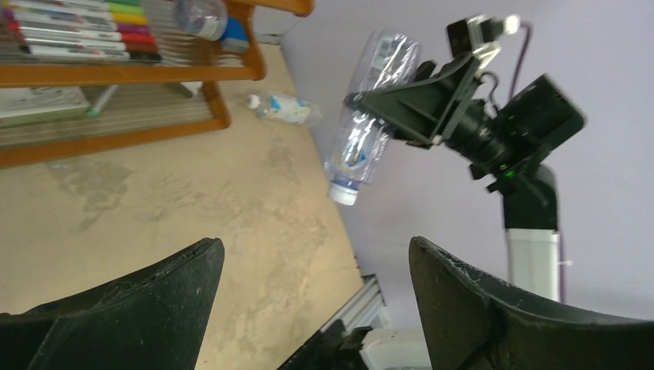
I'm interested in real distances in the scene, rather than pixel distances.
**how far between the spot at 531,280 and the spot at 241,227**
The vector from the spot at 531,280 to the spot at 241,227 has a length of 19.7 inches.

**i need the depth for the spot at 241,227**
The distance from the camera to the spot at 241,227 is 26.1 inches.

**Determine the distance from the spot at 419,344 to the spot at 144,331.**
The segment joining the spot at 419,344 and the spot at 144,331 has a length of 21.9 inches.

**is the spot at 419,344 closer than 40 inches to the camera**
Yes.

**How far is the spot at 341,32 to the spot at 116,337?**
Measured in 3D, the distance from the spot at 341,32 to the spot at 116,337 is 34.5 inches.

